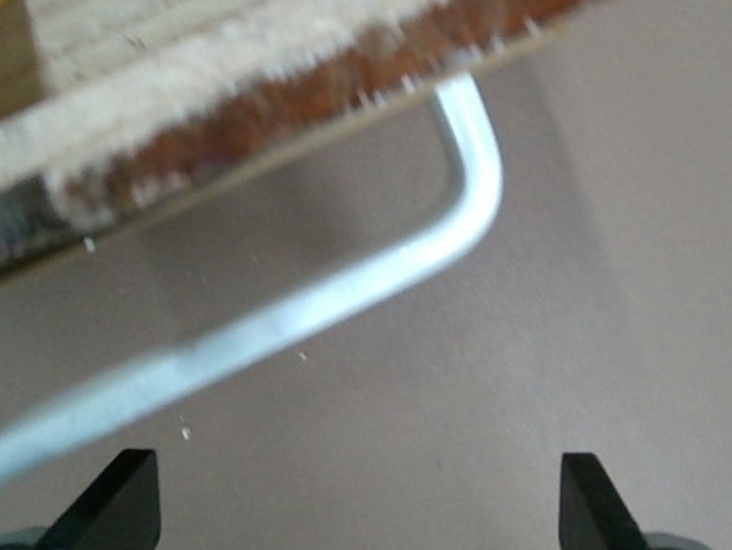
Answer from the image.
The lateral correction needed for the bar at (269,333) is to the left.
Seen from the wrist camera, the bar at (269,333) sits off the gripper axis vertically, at 46 millimetres up.
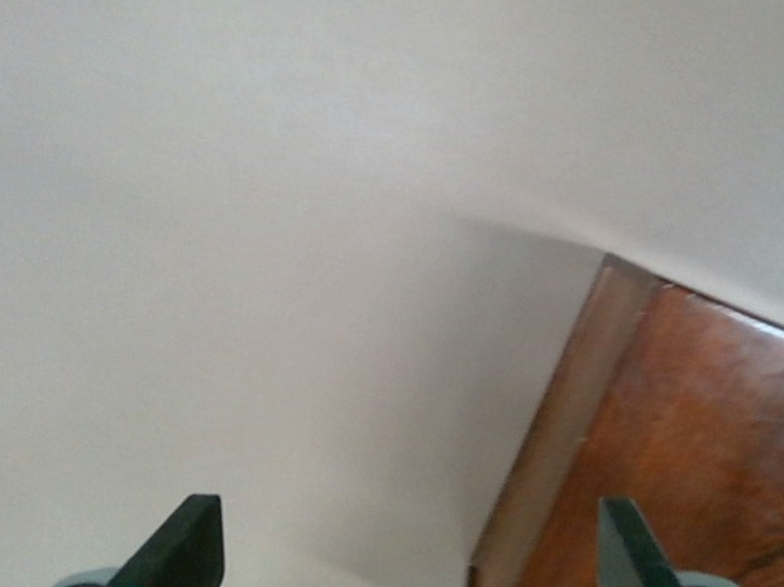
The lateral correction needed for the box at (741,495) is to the right.
